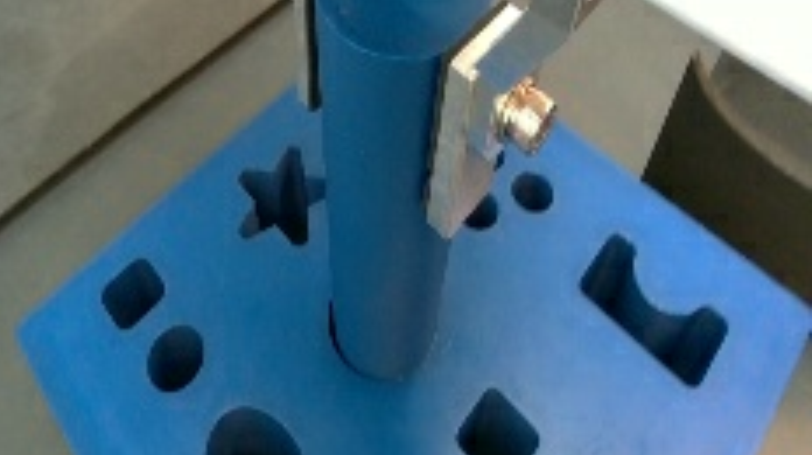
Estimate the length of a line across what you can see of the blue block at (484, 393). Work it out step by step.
Actual size ≈ 27.1 cm
Edge pixels: (47, 393), (778, 393)
Size in the image = 778 − 47 = 731 px
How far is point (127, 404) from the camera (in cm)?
20.5
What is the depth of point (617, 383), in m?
0.200
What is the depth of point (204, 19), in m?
0.348
